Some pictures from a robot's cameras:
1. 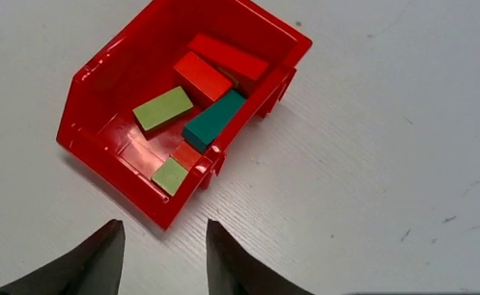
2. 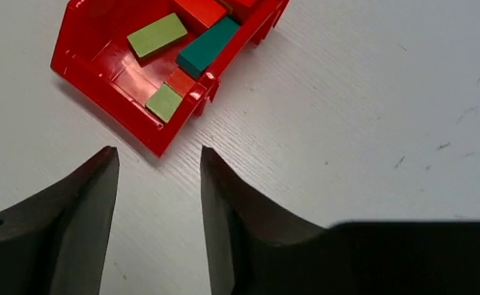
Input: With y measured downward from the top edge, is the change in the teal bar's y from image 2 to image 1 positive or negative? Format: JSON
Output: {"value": "positive"}
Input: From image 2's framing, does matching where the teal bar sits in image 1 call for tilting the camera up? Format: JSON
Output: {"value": "yes"}
